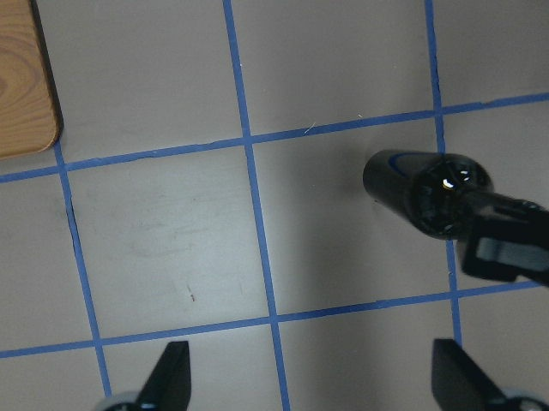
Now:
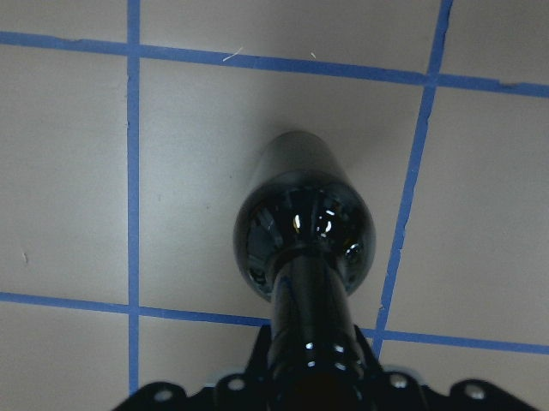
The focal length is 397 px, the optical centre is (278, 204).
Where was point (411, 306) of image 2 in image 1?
hidden
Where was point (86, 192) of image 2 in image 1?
[229, 240]
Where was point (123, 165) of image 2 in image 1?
[251, 215]
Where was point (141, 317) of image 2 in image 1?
[280, 324]
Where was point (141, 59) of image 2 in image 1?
[253, 145]
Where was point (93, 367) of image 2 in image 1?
[250, 375]
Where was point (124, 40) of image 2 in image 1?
[241, 136]
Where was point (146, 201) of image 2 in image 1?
[270, 236]
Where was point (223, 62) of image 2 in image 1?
[305, 133]
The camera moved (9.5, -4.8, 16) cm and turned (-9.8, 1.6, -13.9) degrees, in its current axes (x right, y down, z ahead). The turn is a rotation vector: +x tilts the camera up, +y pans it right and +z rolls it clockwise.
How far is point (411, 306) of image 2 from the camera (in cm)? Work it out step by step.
Same point in image 1: hidden, so can't triangulate
Depth by eye ≈ 37.8 cm
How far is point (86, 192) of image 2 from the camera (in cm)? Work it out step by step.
Same point in image 1: (229, 240)
Lens distortion: small
With the camera's turn undone = (229, 240) rotated by (9.8, -1.6, 13.9) degrees = (219, 158)
Shift in x = 219 - 86 = 133 px
Pixels from centre = 219 - 278 = -59 px
Depth = (focal length * move right - pixels from centre * move ahead) / shift = (397 * 9.5 - (-59) * 16) / 133 = (3771.5 - (-944)) / 133 = 4715.5 / 133 = 35.5 cm
